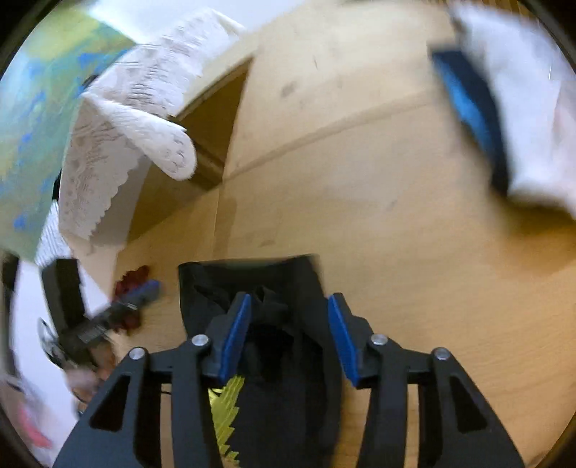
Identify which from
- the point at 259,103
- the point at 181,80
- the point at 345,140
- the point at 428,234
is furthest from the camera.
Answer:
the point at 259,103

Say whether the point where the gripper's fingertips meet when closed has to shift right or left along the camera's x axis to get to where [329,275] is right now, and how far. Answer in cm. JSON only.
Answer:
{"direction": "right", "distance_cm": 3.8}

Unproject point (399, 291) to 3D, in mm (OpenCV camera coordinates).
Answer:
(94, 44, 168)

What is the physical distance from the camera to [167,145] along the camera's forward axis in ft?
0.853

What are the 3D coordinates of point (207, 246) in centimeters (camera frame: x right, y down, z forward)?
(-12.8, 1.0, 33.7)

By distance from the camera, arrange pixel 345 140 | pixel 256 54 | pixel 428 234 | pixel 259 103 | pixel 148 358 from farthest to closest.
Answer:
pixel 256 54, pixel 259 103, pixel 345 140, pixel 428 234, pixel 148 358

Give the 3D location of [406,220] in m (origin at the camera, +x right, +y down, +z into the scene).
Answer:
(0.108, -0.018, 0.185)

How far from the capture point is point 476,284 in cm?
13.1

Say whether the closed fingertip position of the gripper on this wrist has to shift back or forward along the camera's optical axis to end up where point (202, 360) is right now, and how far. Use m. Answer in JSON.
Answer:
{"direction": "back", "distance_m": 0.064}

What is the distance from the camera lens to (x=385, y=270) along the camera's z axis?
0.182 m

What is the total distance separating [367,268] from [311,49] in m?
0.558

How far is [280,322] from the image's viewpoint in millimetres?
201

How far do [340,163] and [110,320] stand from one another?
1.144 ft

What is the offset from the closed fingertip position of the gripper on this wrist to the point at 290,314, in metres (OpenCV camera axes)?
(0.000, 0.035, 0.075)

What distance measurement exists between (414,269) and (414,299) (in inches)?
1.03

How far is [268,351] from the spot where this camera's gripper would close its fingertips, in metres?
0.105

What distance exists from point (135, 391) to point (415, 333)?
0.608 feet

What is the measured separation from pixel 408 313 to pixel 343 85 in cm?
34.3

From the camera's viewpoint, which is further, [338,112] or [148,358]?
[338,112]

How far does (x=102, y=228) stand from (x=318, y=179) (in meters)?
0.871

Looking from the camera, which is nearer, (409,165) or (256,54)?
(409,165)

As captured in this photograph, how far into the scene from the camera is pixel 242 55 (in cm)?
74.2

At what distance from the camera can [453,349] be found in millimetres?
124

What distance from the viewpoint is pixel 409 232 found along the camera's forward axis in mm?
179

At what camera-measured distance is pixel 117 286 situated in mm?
417

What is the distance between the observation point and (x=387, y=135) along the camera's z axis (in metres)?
0.222

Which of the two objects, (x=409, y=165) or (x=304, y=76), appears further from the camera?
(x=304, y=76)
